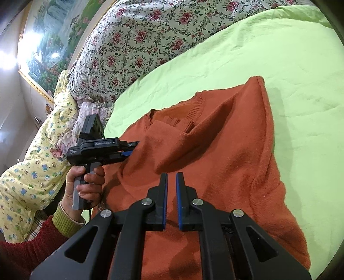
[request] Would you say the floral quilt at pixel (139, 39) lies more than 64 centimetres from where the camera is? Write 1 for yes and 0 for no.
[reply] 0
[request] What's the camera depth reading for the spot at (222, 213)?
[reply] Roughly 6.9 centimetres.
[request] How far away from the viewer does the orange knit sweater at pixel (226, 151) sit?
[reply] It's about 14.9 centimetres away.
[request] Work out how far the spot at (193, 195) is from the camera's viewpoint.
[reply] The spot at (193, 195) sits about 8.9 centimetres away.
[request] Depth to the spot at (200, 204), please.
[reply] Roughly 7.6 centimetres from the viewpoint.
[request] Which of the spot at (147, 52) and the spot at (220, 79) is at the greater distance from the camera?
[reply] the spot at (147, 52)
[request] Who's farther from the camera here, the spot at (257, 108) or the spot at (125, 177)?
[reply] It's the spot at (125, 177).
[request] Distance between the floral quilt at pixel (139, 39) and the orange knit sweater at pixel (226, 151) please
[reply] roughly 46.1 centimetres
